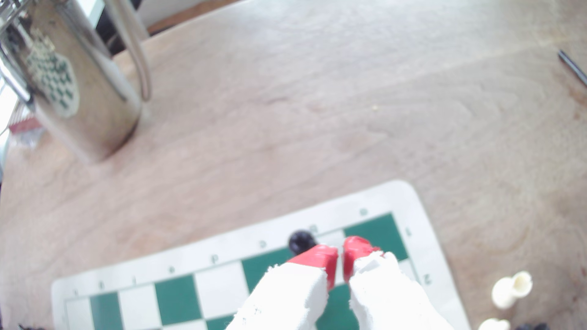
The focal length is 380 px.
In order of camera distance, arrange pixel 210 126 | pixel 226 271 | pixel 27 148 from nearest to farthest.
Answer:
pixel 226 271, pixel 210 126, pixel 27 148

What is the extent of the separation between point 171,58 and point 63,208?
20.6 cm

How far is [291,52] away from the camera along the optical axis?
35.3 cm

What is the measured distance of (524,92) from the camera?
293 mm

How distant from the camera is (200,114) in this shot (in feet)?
1.086

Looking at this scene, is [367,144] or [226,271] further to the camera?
[367,144]

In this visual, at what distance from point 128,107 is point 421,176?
0.906 feet

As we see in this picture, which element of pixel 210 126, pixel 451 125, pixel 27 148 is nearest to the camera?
pixel 451 125

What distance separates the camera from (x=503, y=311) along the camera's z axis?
8.27 inches

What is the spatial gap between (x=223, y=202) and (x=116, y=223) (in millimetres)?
105

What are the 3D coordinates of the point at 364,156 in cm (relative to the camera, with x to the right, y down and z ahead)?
(4.3, -1.2, 28.5)

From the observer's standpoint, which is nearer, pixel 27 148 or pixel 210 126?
pixel 210 126

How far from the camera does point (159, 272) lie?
0.857ft

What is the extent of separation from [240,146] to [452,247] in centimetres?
18.4

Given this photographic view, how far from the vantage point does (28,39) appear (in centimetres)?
19.0

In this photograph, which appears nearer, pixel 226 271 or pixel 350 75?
pixel 226 271

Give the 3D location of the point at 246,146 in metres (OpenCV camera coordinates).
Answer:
(-0.051, -0.021, 0.306)

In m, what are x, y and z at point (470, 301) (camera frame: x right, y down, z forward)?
(0.109, 0.087, 0.219)

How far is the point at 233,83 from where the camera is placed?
1.128ft

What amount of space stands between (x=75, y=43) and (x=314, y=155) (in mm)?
228

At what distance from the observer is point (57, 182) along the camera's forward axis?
32.5 centimetres

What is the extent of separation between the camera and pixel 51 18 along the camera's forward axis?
0.200 m

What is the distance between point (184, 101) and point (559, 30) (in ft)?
1.470
